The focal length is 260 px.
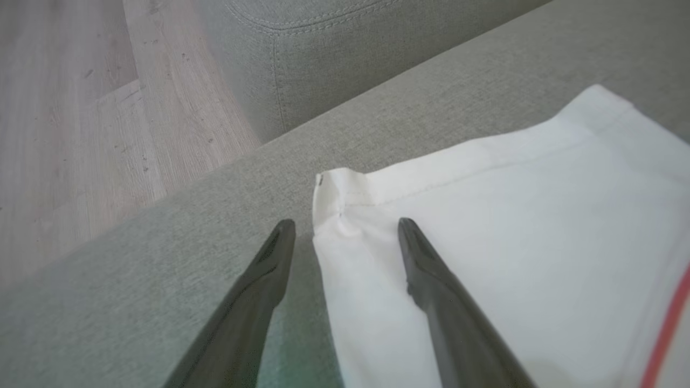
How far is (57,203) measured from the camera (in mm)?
591

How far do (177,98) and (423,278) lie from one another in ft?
2.719

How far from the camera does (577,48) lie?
0.145 metres

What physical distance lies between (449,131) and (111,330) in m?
0.177

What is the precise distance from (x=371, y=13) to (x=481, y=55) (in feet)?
0.431

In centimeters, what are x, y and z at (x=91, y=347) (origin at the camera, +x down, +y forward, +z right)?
(6.0, 10.4, -10.6)

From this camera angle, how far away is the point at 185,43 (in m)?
0.778

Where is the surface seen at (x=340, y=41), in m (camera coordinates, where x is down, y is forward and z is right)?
(-0.152, 0.241, -0.004)

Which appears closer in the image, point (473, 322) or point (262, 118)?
point (473, 322)

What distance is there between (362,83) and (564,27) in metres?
0.164

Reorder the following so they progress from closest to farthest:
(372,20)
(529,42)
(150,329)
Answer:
(150,329) < (529,42) < (372,20)

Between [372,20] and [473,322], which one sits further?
[372,20]

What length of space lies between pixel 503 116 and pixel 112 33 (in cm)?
124.1

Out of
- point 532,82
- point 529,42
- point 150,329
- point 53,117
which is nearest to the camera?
point 150,329

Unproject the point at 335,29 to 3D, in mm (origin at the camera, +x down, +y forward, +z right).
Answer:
(-160, 236, -9)

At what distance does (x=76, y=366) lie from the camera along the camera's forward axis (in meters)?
0.101

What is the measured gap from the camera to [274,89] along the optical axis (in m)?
0.268

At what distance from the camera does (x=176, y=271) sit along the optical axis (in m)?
0.115

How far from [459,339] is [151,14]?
49.58 inches

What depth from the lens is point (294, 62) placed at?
24.6cm

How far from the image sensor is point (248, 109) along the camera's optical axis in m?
0.320

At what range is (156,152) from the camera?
2.045 feet

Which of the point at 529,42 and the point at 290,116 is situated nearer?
the point at 529,42
